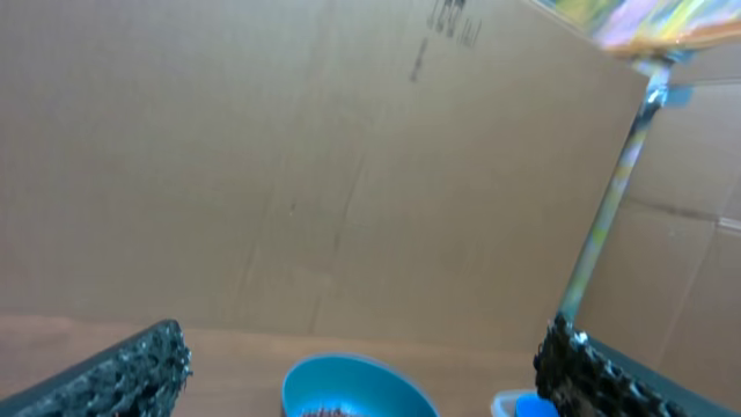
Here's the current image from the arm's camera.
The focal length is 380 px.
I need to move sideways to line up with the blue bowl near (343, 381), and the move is 0.035 m left.
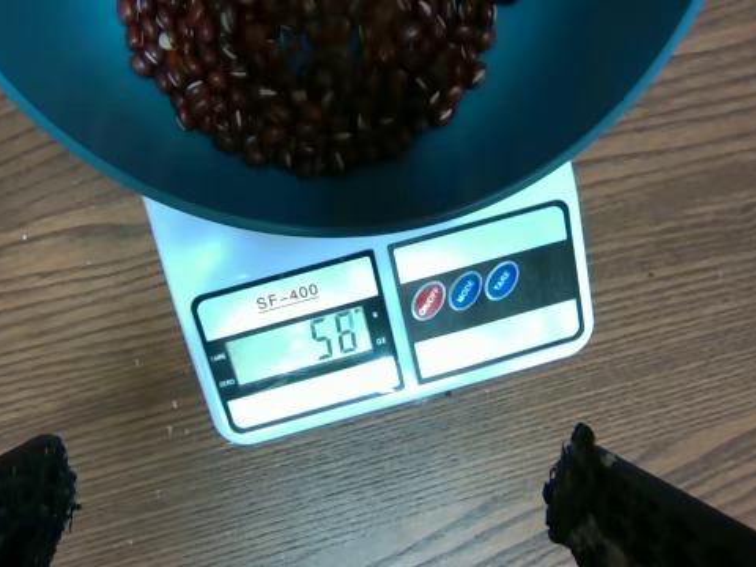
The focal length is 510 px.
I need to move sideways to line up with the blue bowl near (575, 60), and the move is 0.064 m right.
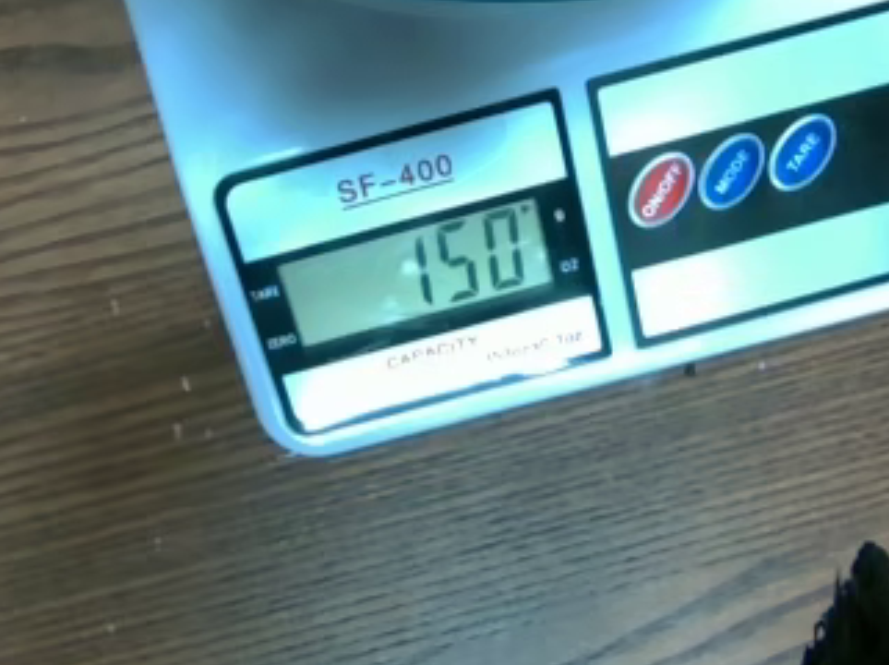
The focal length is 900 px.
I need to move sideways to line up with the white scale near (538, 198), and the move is 0.025 m right.
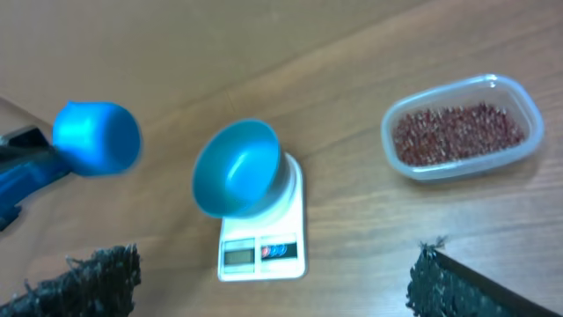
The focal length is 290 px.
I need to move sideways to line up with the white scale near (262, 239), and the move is 0.028 m left.
